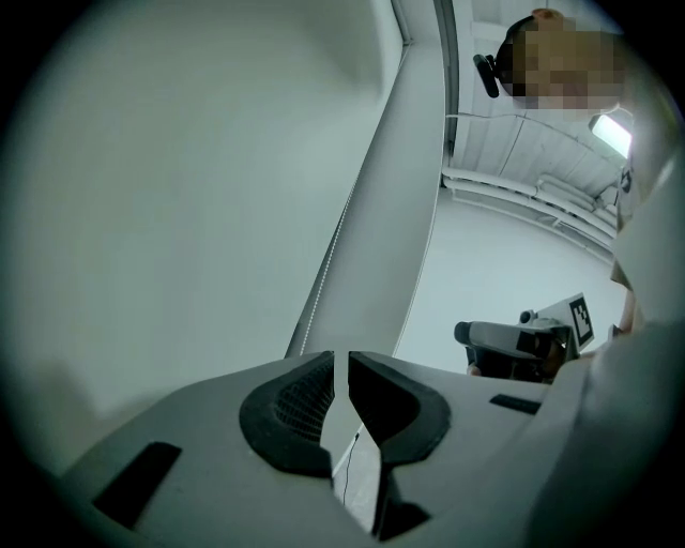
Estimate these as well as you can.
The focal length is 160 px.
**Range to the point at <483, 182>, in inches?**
45.0 inches.

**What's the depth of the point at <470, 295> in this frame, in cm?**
138.2 centimeters.

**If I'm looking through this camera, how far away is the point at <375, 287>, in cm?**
24.9 centimeters.

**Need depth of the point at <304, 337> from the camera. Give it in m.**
0.272 meters.

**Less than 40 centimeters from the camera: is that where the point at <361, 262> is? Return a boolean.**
True

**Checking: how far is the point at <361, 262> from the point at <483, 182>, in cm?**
179.4 centimeters.

